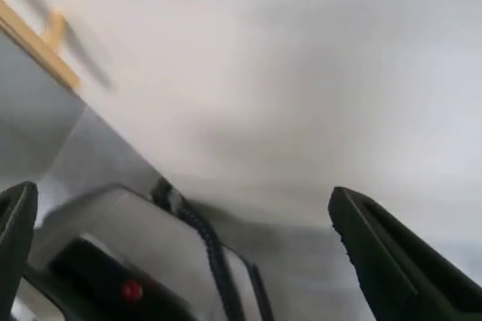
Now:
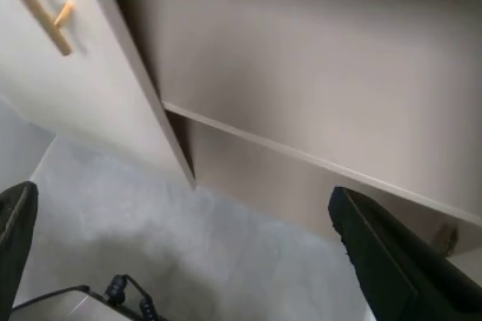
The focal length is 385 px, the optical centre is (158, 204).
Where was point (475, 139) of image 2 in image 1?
out of view
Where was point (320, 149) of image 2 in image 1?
out of view
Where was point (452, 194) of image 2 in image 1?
out of view
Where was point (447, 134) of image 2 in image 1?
out of view
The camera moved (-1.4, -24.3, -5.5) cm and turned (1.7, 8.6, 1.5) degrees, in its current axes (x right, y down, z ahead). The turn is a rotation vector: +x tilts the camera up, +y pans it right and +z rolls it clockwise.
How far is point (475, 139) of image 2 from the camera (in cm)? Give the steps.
In image 1: out of view, so can't triangulate
Depth by eye ≈ 38.7 cm
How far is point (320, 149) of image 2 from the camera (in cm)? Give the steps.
In image 1: out of view, so can't triangulate
Depth by eye ≈ 42.6 cm
